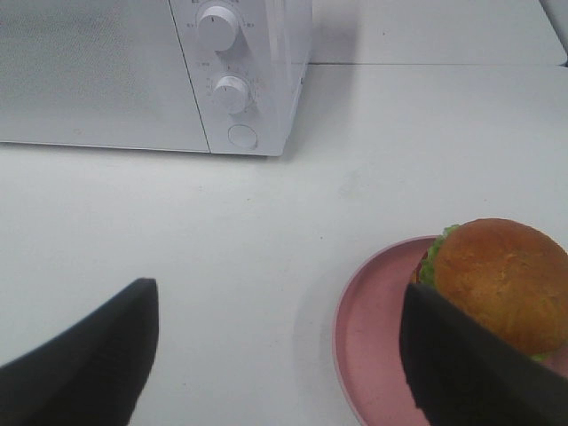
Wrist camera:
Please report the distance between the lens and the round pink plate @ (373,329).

About 385 millimeters.

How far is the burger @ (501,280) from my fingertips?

About 235 millimeters.

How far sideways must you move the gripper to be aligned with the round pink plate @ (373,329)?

81 millimeters right.

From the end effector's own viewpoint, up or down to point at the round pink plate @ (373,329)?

Down.

